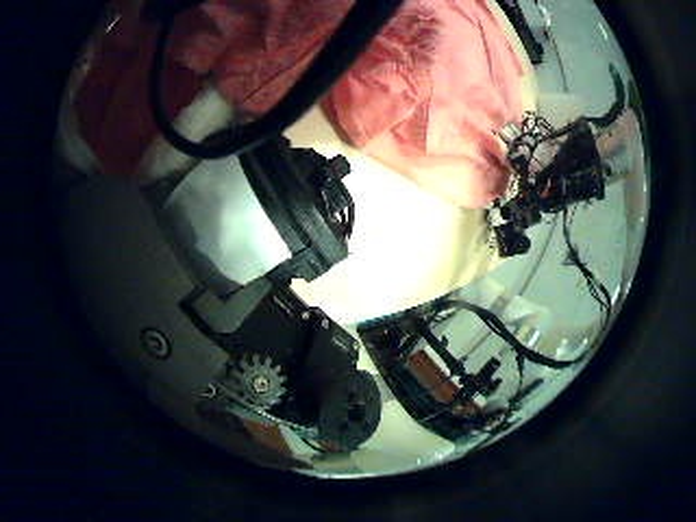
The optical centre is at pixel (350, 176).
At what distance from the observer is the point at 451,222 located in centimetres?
19.5

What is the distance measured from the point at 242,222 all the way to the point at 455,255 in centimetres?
29.5

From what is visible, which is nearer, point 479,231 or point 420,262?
point 420,262

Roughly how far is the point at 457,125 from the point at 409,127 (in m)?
0.074

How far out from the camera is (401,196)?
149 millimetres

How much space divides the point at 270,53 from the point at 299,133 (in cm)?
5.7

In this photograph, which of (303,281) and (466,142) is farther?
(466,142)

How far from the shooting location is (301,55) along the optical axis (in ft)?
0.294

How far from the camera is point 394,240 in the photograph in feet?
0.519

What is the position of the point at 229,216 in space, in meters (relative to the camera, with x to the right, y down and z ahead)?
(-0.083, 0.028, 0.096)

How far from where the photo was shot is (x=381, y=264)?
0.523ft

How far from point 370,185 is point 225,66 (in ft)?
0.449

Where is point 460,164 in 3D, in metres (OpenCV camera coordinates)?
(0.130, -0.014, 0.173)

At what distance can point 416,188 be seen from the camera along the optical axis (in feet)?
0.507

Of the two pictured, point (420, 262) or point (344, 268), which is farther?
point (420, 262)

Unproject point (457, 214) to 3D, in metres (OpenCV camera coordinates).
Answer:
(0.146, 0.052, 0.197)

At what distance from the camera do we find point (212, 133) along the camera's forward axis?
0.081 m

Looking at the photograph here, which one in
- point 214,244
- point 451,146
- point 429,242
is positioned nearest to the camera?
point 214,244

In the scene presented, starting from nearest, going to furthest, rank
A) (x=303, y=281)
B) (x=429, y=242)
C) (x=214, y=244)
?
(x=214, y=244) → (x=303, y=281) → (x=429, y=242)

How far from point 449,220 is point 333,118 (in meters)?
0.189

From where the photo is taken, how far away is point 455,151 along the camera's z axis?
167 mm

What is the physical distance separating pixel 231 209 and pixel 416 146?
157 millimetres

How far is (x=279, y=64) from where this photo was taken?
8.6 centimetres
